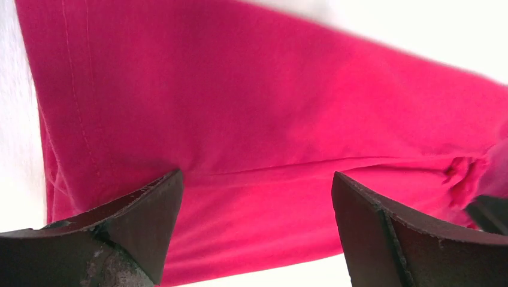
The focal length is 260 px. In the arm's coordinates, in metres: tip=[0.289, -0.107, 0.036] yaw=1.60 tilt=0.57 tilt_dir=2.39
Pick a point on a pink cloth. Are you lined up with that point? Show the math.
Pink cloth: pixel (257, 119)
Spot straight below the gripper: (239, 154)
Offset right in the picture ~ 0.013 m
Offset up in the picture ~ 0.023 m
Picture right, in the arm's axes = (cos(yaw), sin(yaw)) = (cos(1.60), sin(1.60)) = (-0.029, 1.000)
Picture up, in the arm's axes = (-sin(yaw), cos(yaw)) = (-1.000, -0.029)
Move = offset right * picture right + offset up * picture up = 0.013 * (-0.029, 1.000) + 0.023 * (-1.000, -0.029) = (-0.023, 0.012) m
Goal = tip + move = (0.289, -0.107) + (-0.023, 0.012) = (0.266, -0.095) m
Length of the move = sqrt((-0.023)**2 + 0.012**2) = 0.026 m
Lined up (within 0.02 m)? 0.026 >= 0.02, so no
